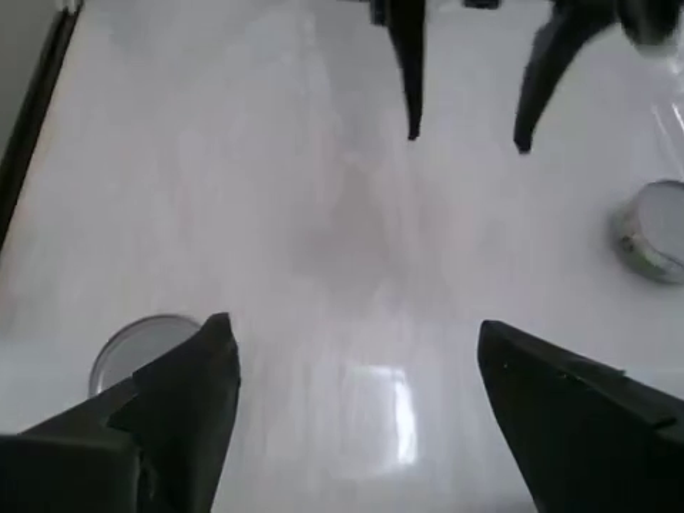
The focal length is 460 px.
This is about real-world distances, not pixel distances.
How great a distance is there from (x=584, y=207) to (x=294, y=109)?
0.28m

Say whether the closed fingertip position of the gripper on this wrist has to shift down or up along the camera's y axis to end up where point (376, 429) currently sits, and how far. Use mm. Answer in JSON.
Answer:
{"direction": "down", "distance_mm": 100}

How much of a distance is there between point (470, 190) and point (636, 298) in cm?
16.1

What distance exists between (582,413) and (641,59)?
1.929ft

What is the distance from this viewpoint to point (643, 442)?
6.0 cm

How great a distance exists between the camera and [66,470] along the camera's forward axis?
0.04m

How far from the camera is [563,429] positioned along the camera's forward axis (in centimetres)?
7.6

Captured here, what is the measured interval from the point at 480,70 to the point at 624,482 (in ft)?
1.59

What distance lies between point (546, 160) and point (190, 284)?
1.115 ft

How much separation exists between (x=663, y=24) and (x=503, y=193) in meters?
0.20

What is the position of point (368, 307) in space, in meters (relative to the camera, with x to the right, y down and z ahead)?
(0.019, 0.039, 0.355)

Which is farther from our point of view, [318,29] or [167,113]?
[318,29]

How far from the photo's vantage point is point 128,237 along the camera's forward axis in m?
0.35

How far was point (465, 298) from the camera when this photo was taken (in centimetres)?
36.9

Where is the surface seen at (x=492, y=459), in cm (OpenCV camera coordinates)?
(10.3, 13.9, 32.0)

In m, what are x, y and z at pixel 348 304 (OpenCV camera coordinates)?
(0.004, 0.036, 0.354)

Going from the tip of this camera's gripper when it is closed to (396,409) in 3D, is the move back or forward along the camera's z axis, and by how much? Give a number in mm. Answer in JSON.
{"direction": "forward", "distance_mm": 215}

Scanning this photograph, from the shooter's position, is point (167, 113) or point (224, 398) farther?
point (167, 113)

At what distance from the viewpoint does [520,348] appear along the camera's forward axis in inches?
3.50

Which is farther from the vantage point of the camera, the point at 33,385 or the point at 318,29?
the point at 318,29

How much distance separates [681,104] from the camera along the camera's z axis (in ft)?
1.63

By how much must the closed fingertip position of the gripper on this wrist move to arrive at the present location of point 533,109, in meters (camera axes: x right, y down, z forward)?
(0.092, -0.094, 0.130)

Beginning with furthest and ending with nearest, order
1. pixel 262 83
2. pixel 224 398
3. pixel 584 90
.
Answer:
pixel 584 90
pixel 262 83
pixel 224 398

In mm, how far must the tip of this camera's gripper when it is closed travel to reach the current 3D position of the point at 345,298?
246

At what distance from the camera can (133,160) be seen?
0.38 meters

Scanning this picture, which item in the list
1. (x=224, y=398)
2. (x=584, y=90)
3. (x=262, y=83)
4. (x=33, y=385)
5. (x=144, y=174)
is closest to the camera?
(x=224, y=398)

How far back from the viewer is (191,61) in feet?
1.43
